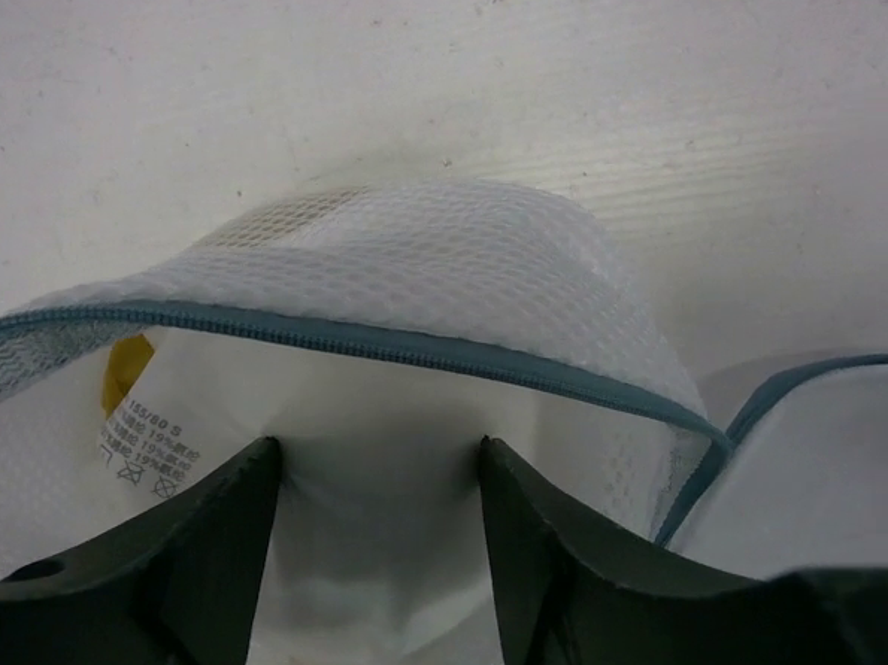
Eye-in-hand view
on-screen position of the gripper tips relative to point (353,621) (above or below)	Above.
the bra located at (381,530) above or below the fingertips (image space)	Below.
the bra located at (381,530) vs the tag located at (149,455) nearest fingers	The bra.
